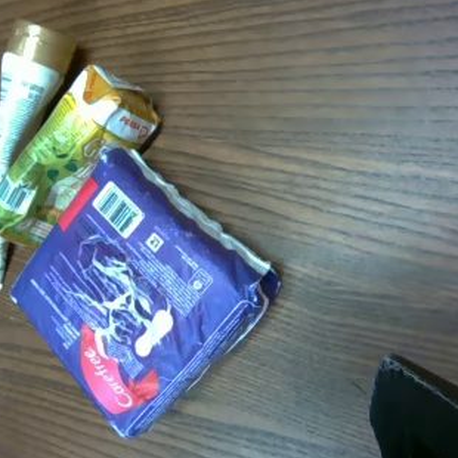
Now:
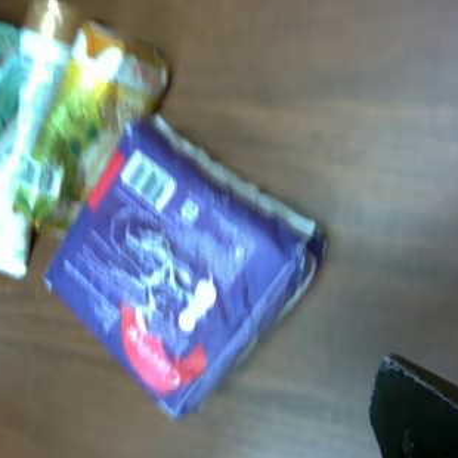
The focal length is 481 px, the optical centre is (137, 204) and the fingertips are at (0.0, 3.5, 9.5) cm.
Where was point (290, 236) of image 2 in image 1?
[246, 274]
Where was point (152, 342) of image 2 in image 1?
[109, 364]
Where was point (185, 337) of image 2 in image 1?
[140, 362]
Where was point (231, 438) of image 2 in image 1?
out of view
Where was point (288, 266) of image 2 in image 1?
[242, 302]
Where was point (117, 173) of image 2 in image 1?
[89, 200]
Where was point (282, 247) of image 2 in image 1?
[237, 284]
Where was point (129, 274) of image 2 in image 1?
[92, 297]
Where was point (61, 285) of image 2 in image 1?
[26, 303]
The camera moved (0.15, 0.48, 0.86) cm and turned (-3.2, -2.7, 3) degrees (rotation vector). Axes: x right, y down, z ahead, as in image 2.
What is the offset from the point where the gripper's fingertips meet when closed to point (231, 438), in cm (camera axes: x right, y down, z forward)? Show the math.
Match in image 1: out of view, so can't triangulate
Estimated depth ≈ 30.5 cm
Right of the camera ≈ 6.0 cm
Down from the camera ≈ 15.0 cm
Offset = (right, down, depth) − fingertips = (6.0, 15.0, 30.5) − (0.0, 3.5, 9.5) = (6.0, 11.5, 21.0) cm
Would closing now pinch that exact spot? no
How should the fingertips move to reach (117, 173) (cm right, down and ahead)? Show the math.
Match in image 1: (89, 200)
Lens distortion: small
Without the rotation = (89, 200) rotated by (3.2, 2.7, -3) degrees = (111, 175)
Disparity in x = 111 − 117 = -6 px, too small to triangulate
Estimated depth ≈ 28.2 cm
Right of the camera = (x − centre x) × depth ÷ focal length = (117 − 137) × 28.2 ÷ 481 = -1.2 cm
Down from the camera = (y − centre y) × depth ÷ focal length = (173 − 204) × 28.2 ÷ 481 = -1.8 cm
Offset = (right, down, depth) − fingertips = (-1.2, -1.8, 28.2) − (0.0, 3.5, 9.5) = (-1.2, -5.3, 18.7) cm
Would closing now pinch that exact spot? no
